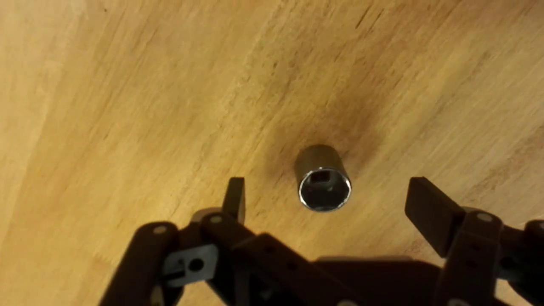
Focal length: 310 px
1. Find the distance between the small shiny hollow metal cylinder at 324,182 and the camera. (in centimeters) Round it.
Around 16 cm
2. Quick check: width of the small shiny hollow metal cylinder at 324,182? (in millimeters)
Around 25 mm
